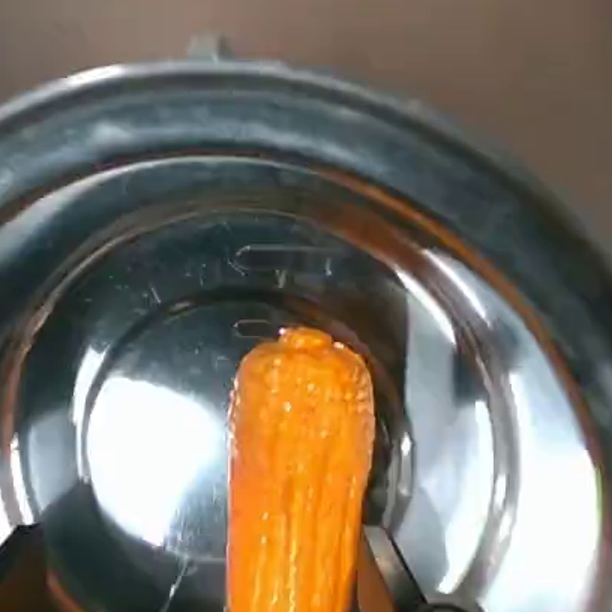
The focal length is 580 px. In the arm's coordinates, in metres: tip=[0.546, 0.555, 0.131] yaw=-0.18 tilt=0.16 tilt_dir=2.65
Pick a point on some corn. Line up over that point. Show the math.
Corn: pixel (300, 411)
Where the gripper would land: (260, 429)
Offset right in the picture: about 0.024 m
Offset up in the picture: about 0.034 m
Picture right, in the arm's axes = (cos(yaw), sin(yaw)) = (cos(-0.18), sin(-0.18)) = (0.984, -0.179)
Picture up, in the arm's axes = (-sin(yaw), cos(yaw)) = (0.179, 0.984)
Move = offset right * picture right + offset up * picture up = 0.024 * (0.984, -0.179) + 0.034 * (0.179, 0.984) = (0.030, 0.029) m
Target = tip + move = (0.546, 0.555) + (0.030, 0.029) = (0.576, 0.584) m
Distance to move = sqrt(0.030^2 + 0.029^2) = 0.042 m
Lined up to begin with (within 0.02 m)? 0.042 >= 0.02, so no
